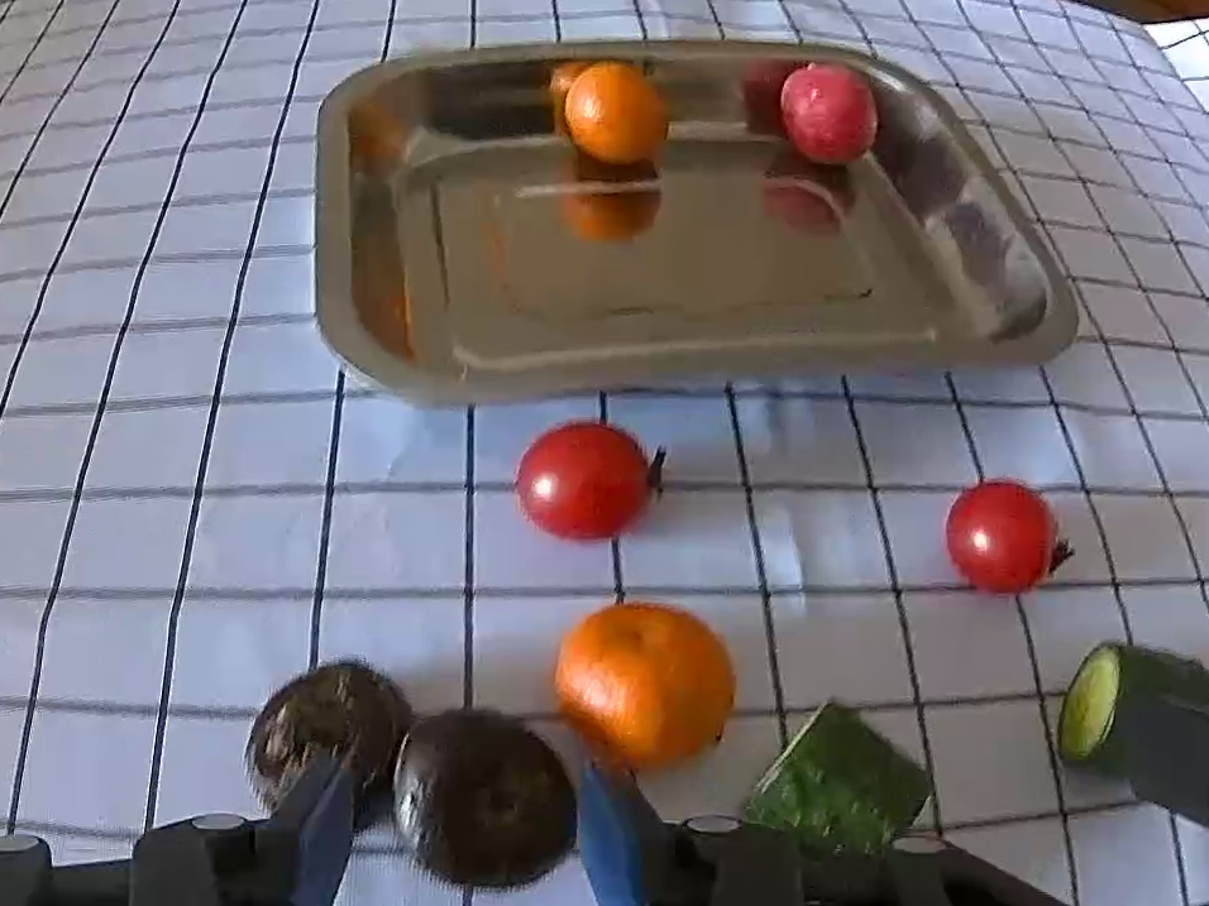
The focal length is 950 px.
Would it be wrong to deny that the dark brown round fruit at (483, 796) is to the left of the cucumber chunks, from the camera's perspective? -> yes
Would shifting the pinkish-red round fruit at (828, 114) to the right, in the camera's view, reduce its clearance from the larger mandarin at (645, 682)? -> no
Which would survive longer if the image were gradually cropped from the left: the pinkish-red round fruit at (828, 114) or the larger mandarin at (645, 682)? -> the pinkish-red round fruit
Suppose the cucumber chunks and the dark brown round fruit at (483, 796) switched positions. On which side of the cucumber chunks would the dark brown round fruit at (483, 796) then be, left or right? -> right
Suppose a leash fixed at the camera lets a toy go as far as the pinkish-red round fruit at (828, 114) at most. Could the toy get to the larger mandarin at (645, 682)? -> yes
